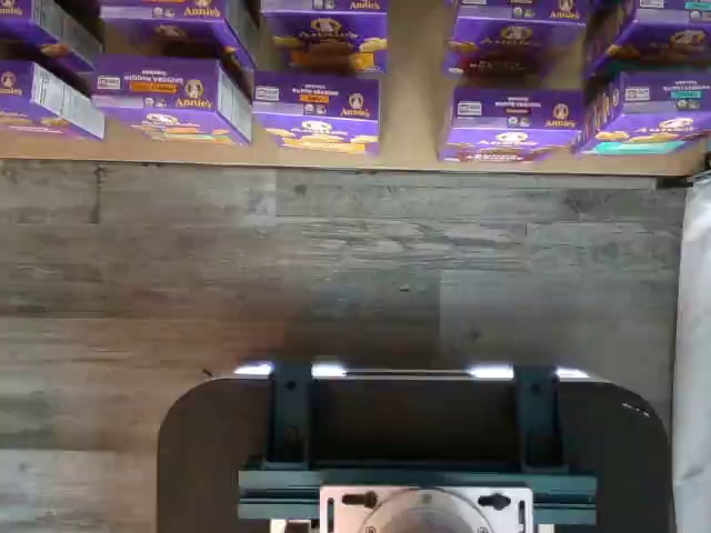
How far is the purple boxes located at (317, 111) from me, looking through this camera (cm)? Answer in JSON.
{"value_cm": 73.1}
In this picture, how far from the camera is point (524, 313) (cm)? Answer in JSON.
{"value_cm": 99.7}
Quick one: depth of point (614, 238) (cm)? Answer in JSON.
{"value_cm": 99.2}
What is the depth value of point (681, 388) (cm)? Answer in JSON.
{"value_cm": 96.5}
